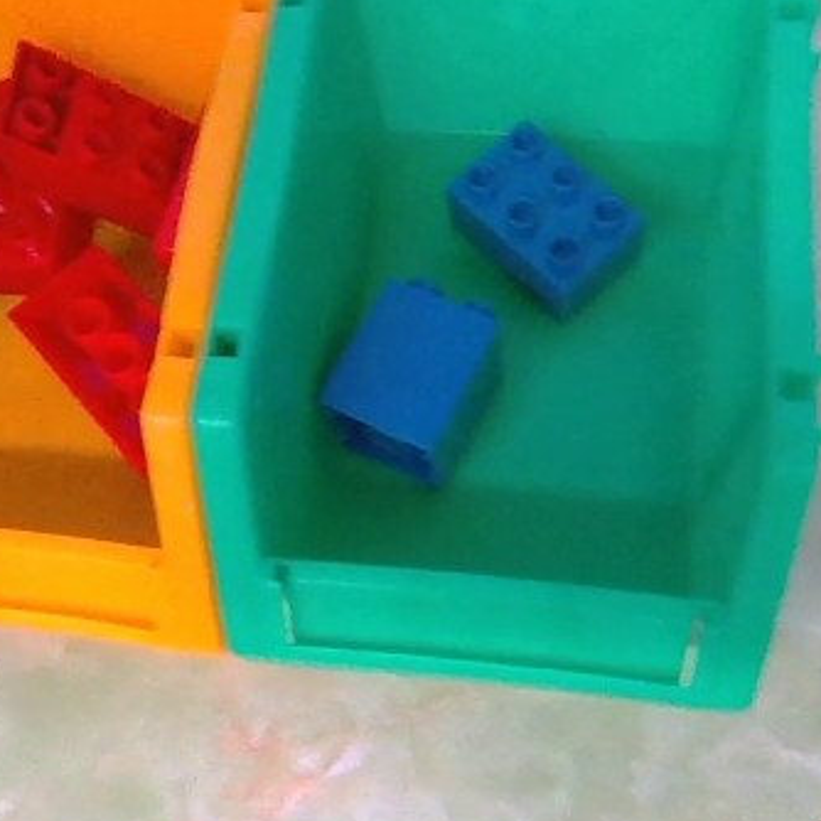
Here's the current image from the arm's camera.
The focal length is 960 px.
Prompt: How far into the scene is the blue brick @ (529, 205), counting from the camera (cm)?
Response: roughly 25.9 cm

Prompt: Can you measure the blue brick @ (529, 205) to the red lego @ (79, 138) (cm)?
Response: roughly 12.4 cm

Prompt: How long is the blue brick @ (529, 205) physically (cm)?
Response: roughly 4.9 cm

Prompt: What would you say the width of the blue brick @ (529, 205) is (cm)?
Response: roughly 3.3 cm

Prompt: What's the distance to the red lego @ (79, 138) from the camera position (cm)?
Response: roughly 26.0 cm

